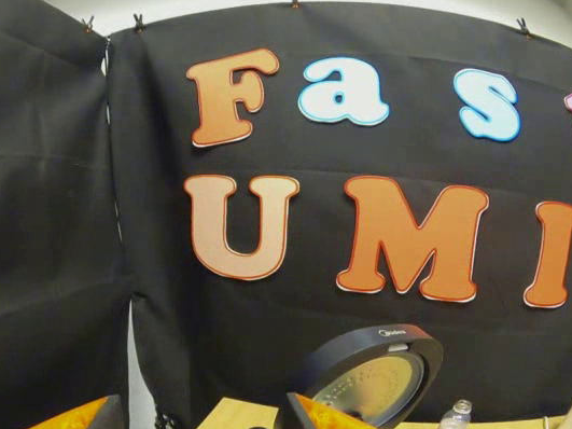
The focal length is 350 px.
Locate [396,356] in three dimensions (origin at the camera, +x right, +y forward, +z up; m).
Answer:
(0.149, 0.383, -0.189)

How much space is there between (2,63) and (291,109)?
754 mm

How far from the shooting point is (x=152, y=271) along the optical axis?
98.9 centimetres

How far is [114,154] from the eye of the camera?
97.6 cm

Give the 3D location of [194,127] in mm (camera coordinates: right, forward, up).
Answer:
(-249, 943, 290)

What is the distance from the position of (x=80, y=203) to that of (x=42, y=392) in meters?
0.584

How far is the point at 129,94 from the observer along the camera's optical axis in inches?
38.87

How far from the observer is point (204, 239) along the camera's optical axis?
0.951 meters

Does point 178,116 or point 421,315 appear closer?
point 421,315

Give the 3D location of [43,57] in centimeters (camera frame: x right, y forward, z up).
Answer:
(-61.7, 69.5, 54.0)

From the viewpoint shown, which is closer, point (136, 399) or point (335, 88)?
point (335, 88)

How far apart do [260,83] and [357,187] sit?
41.7 cm

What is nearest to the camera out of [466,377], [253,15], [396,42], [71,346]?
[71,346]

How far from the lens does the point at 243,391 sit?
0.935 m

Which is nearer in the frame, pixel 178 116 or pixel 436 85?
pixel 436 85

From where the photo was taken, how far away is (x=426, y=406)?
0.759 metres

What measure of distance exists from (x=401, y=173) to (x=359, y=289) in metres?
0.339

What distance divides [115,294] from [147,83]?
78.5 centimetres

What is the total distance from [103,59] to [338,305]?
3.850ft

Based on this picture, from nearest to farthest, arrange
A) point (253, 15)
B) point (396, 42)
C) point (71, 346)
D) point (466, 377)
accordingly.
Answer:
point (71, 346) → point (466, 377) → point (396, 42) → point (253, 15)

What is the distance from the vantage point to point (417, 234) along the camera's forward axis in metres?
0.799

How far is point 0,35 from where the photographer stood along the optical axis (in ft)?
1.722

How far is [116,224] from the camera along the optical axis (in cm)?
96.7
